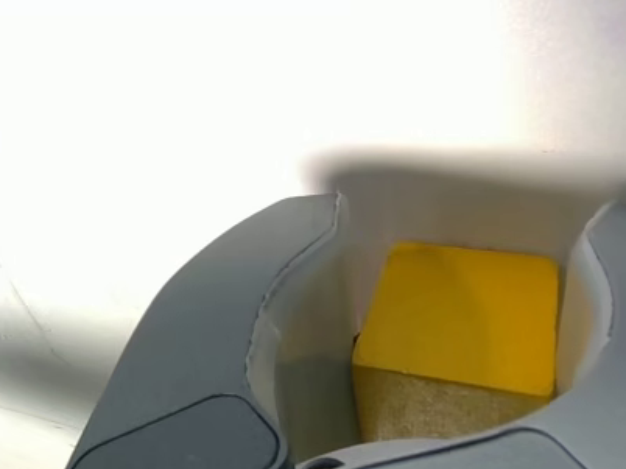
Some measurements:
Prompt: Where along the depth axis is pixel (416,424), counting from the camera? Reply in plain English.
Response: The camera is 0.124 m from pixel (416,424).

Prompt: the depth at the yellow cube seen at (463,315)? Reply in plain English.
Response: Approximately 0.126 m.

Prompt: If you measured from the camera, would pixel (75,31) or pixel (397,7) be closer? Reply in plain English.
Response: pixel (397,7)

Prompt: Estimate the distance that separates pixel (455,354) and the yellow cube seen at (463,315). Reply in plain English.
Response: Best guess: 0.010 m.

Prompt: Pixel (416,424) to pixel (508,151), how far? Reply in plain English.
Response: About 0.060 m.

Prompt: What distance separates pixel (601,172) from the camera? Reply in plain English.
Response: Roughly 0.121 m.

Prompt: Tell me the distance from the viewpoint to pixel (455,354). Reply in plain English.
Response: Around 0.119 m.

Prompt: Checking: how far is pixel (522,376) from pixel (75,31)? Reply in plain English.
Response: Just about 0.124 m.

